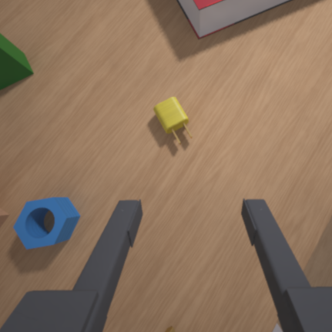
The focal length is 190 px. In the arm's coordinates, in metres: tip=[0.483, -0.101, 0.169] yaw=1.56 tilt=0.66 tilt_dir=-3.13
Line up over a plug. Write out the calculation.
Plug: pixel (172, 116)
Going straight down, the gripper lands at: (193, 202)
Error right in the picture: about -0.020 m
Error up in the picture: about 0.081 m
Picture right, in the arm's axes = (cos(yaw), sin(yaw)) = (cos(1.56), sin(1.56)) = (0.011, 1.000)
Picture up, in the arm's axes = (-sin(yaw), cos(yaw)) = (-1.000, 0.011)
Move = error right * picture right + error up * picture up = -0.020 * (0.011, 1.000) + 0.081 * (-1.000, 0.011) = (-0.081, -0.019) m
New position = tip + move = (0.483, -0.101) + (-0.081, -0.019) = (0.402, -0.120) m
Distance to move = sqrt((-0.081)^2 + (-0.019)^2) = 0.083 m
Lined up before moving (within 0.02 m)? 0.083 >= 0.02, so no
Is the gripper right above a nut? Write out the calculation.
Nut: pixel (35, 225)
Going straight down, the gripper lands at: (193, 202)
Error right in the picture: about -0.141 m
Error up in the picture: about -0.019 m
Picture right, in the arm's axes = (cos(yaw), sin(yaw)) = (cos(1.56), sin(1.56)) = (0.011, 1.000)
Picture up, in the arm's axes = (-sin(yaw), cos(yaw)) = (-1.000, 0.011)
Move = error right * picture right + error up * picture up = -0.141 * (0.011, 1.000) + (-0.019) * (-1.000, 0.011) = (0.017, -0.141) m
New position = tip + move = (0.483, -0.101) + (0.017, -0.141) = (0.500, -0.242) m
Distance to move = sqrt(0.017^2 + (-0.141)^2) = 0.142 m
Lined up (within 0.02 m)? 0.142 >= 0.02, so no
